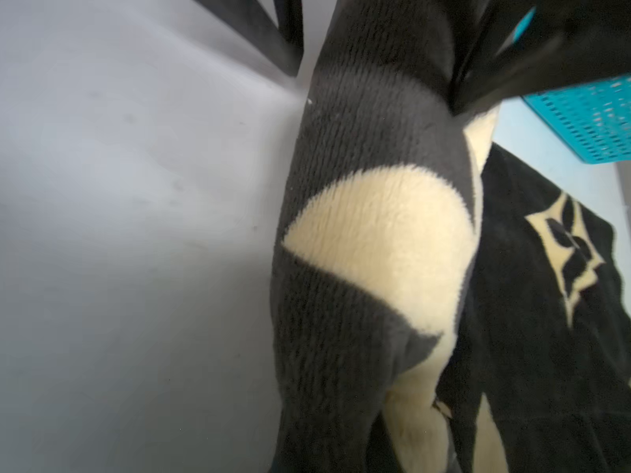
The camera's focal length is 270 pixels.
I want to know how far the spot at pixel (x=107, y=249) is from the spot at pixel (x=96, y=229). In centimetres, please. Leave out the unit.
0.8
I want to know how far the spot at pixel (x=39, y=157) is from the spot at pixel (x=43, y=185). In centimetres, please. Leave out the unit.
0.9
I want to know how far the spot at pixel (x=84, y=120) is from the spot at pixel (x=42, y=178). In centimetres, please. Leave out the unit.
2.4
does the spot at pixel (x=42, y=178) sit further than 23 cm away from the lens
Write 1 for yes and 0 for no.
0
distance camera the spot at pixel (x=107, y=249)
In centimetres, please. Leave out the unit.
10.0
